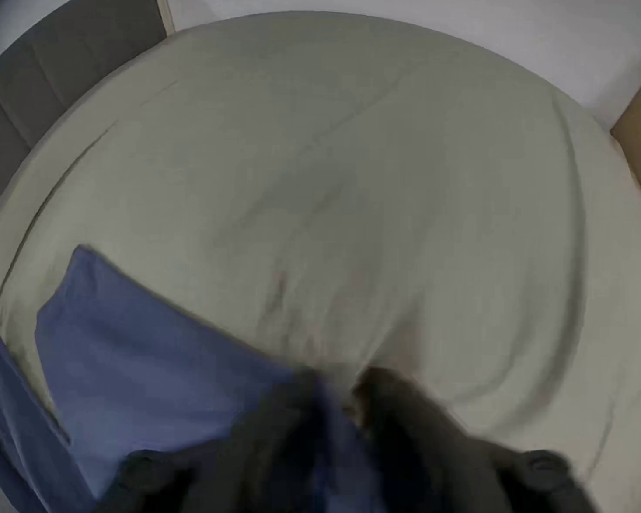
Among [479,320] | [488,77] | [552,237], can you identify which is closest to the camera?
[479,320]

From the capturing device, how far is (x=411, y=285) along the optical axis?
12.0 centimetres

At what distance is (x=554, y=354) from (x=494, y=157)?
0.160 metres

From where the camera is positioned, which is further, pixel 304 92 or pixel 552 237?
pixel 304 92

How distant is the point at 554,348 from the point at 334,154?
19.3 cm

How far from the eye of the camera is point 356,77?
0.731 feet

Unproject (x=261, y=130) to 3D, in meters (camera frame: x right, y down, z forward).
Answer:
(-0.048, -0.100, 0.180)

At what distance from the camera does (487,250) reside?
0.127m

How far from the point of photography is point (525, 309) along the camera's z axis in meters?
0.110

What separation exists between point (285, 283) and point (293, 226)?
0.033 meters

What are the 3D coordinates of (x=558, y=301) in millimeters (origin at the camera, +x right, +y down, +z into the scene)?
(154, 27, 110)

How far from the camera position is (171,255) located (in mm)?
133

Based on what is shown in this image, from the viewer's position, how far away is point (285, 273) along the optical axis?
0.417 ft

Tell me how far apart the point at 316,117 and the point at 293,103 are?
33 millimetres

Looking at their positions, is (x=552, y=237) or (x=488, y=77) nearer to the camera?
(x=552, y=237)

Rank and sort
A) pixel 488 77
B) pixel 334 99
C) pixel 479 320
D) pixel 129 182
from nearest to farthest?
1. pixel 479 320
2. pixel 129 182
3. pixel 334 99
4. pixel 488 77

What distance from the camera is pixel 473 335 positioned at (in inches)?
4.20

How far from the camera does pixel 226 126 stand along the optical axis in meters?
0.186

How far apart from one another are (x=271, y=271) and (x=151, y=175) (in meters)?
0.141

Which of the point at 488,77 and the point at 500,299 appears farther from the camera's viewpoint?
the point at 488,77

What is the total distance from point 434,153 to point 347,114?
0.078m

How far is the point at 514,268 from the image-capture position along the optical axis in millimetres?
121

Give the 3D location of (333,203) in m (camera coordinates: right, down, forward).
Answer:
(0.008, -0.031, 0.144)
